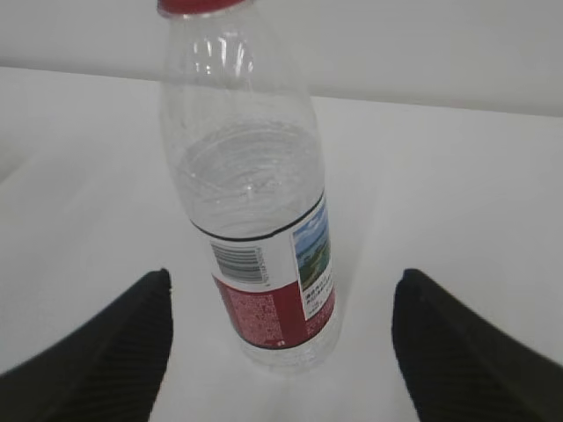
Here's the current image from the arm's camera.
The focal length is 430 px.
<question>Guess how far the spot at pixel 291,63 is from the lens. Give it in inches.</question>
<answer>approximately 18.7 inches</answer>
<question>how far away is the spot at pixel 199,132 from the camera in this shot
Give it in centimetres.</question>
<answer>approximately 17.0 centimetres</answer>
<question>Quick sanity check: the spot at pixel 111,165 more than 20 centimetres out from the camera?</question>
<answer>yes</answer>
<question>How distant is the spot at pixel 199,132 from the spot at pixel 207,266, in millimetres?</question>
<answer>approximately 173 millimetres</answer>
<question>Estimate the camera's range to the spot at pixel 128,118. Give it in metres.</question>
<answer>approximately 0.494 metres</answer>
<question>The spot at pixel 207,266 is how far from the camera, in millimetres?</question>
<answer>approximately 322 millimetres</answer>
